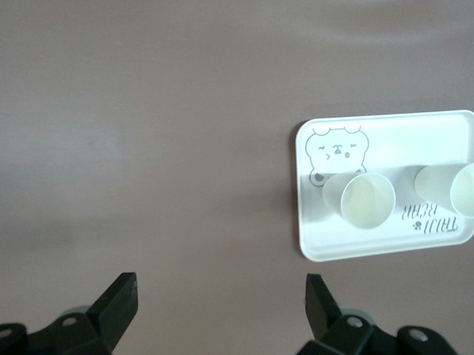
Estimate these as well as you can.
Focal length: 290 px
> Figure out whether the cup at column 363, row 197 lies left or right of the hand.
right
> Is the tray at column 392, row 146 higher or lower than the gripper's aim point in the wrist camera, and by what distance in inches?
3.6 in up
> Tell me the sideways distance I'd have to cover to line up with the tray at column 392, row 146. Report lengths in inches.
10.0 in right
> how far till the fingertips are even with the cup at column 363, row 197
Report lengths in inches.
approx. 10.0 in
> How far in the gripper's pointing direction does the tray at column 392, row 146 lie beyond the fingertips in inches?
approx. 11.7 in
